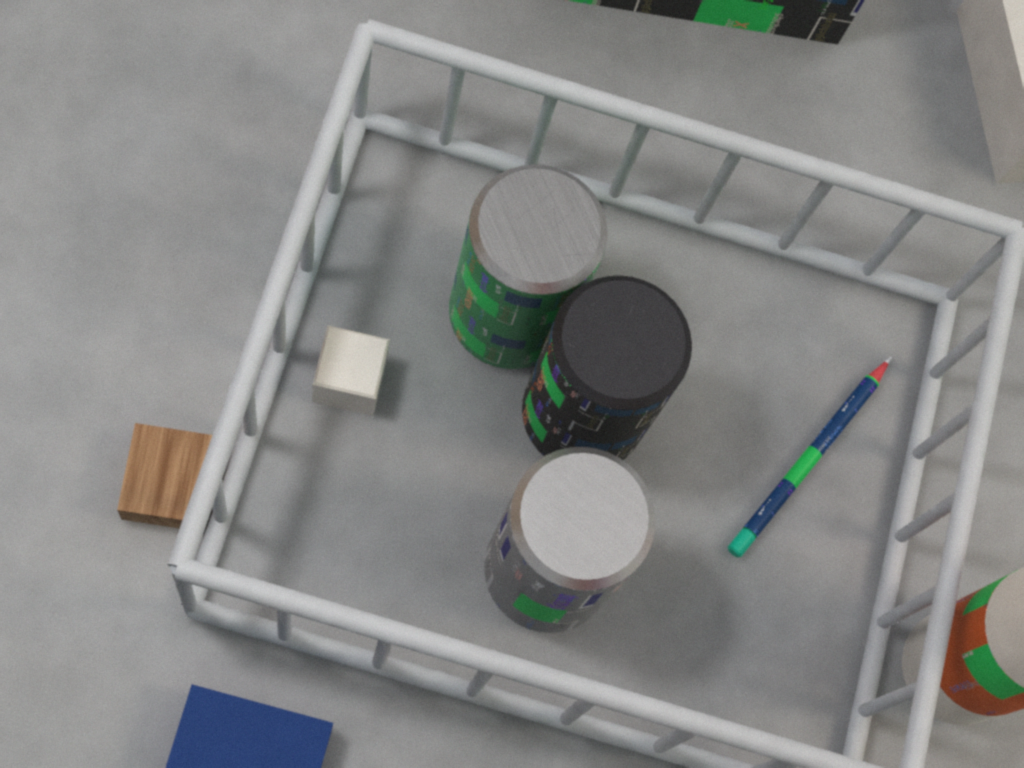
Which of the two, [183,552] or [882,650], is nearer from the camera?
[183,552]

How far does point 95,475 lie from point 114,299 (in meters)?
0.10

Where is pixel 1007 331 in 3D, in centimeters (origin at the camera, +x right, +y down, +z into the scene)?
(24.1, -2.5, 84.7)

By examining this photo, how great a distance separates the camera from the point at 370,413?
2.968 feet

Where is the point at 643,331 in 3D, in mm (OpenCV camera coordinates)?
(61, -24, 810)

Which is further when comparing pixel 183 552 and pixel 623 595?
pixel 623 595

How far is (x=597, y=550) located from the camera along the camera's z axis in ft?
2.54

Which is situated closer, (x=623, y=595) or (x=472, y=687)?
(x=472, y=687)

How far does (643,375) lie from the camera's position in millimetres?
803

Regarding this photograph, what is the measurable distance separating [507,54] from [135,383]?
27.9 centimetres

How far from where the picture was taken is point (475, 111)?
3.179ft

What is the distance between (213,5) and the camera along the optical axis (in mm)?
969

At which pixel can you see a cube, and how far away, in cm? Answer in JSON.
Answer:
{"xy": [350, 370], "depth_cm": 88.1}

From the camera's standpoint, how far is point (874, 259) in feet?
3.07

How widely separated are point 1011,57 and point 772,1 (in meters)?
0.14

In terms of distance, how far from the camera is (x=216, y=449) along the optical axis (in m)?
0.78

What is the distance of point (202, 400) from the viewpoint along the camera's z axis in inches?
35.46

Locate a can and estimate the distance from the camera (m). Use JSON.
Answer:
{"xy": [606, 367], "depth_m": 0.802}

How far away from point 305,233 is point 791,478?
28.8 cm
